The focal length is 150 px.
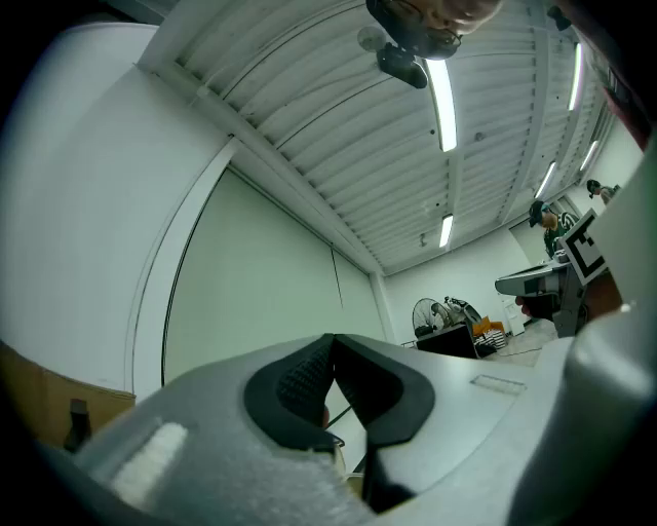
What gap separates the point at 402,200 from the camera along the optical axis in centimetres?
218.2

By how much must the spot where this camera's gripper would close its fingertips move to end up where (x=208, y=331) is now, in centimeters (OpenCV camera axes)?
(-60.2, 29.5, 51.1)

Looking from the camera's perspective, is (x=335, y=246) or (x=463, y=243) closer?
(x=335, y=246)

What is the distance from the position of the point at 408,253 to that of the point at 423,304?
2205mm

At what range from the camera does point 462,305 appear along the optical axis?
2302 mm

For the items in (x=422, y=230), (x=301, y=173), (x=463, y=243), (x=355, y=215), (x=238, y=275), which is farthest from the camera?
(x=463, y=243)

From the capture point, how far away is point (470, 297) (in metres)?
2.915

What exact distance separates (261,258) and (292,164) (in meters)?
1.113

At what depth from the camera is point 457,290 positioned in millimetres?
3147

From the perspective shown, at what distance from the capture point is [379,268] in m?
3.916

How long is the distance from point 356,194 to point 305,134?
1021mm

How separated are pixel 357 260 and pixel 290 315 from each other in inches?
83.22

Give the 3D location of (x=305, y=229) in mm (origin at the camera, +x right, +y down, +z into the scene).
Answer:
(-288, -398, 1899)

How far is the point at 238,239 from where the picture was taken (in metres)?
0.996

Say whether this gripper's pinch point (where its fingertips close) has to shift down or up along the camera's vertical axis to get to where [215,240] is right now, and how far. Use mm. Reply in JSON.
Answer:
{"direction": "up", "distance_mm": 181}

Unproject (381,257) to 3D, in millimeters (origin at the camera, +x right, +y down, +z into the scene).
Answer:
(1283, -100, 3652)

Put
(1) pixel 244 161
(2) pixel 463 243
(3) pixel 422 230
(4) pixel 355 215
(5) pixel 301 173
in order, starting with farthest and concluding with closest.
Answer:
(2) pixel 463 243 > (3) pixel 422 230 > (4) pixel 355 215 > (5) pixel 301 173 > (1) pixel 244 161

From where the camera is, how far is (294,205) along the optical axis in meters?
1.666

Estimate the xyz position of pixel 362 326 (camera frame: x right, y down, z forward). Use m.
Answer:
(0.530, 1.001, 2.262)

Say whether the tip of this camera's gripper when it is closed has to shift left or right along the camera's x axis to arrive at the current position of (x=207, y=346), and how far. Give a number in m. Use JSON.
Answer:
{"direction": "left", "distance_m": 0.590}

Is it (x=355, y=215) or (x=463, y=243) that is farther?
(x=463, y=243)

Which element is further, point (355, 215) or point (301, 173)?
point (355, 215)

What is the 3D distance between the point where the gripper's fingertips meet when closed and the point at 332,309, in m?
1.655

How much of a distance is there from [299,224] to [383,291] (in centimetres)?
265.5

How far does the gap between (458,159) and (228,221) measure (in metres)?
2.637

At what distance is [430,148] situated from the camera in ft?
4.732

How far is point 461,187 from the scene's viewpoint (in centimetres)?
195.2
